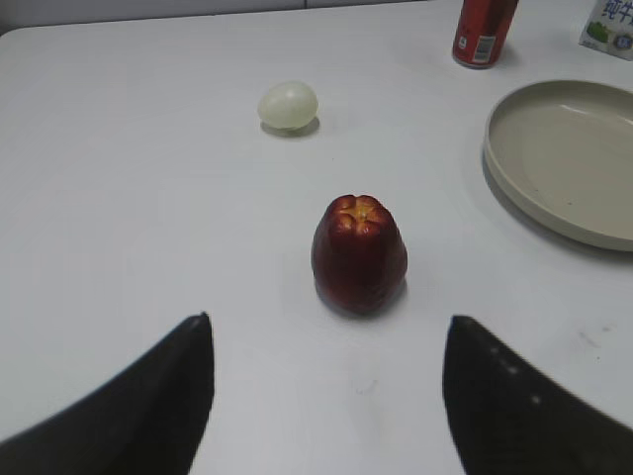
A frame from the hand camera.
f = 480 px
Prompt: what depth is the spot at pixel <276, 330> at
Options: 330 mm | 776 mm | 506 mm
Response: 330 mm

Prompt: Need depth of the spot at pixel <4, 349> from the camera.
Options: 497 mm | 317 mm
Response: 317 mm

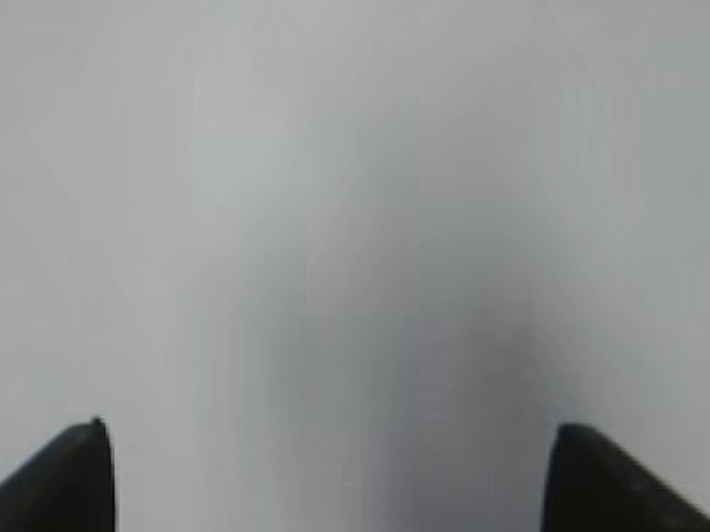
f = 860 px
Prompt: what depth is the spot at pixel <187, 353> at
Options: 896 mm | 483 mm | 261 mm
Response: 261 mm

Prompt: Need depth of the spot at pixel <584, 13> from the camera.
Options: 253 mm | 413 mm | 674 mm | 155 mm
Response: 253 mm

